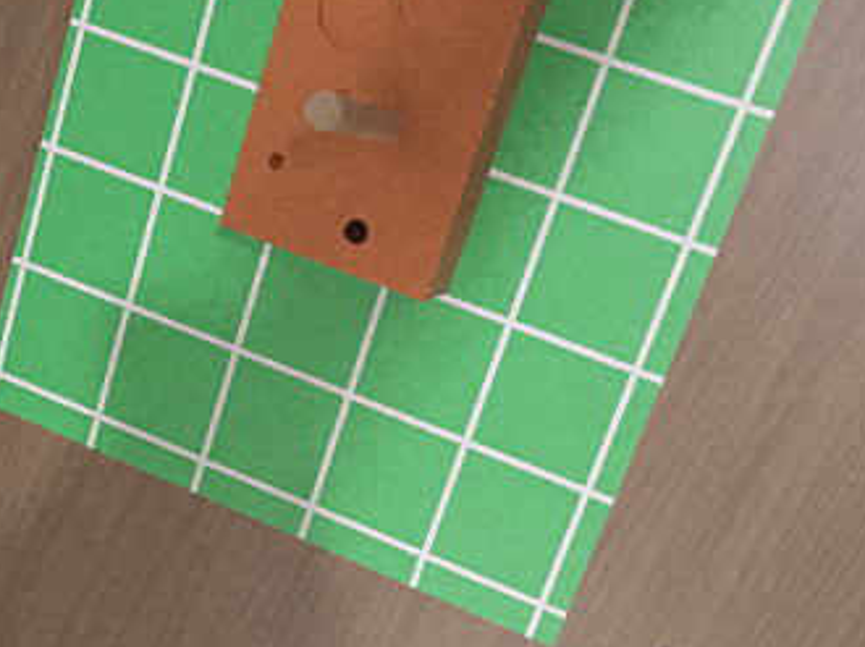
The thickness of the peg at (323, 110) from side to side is 0.01 m.
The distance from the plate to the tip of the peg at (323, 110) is 0.06 m.
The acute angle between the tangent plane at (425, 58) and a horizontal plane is 0°.
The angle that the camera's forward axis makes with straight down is 15°.
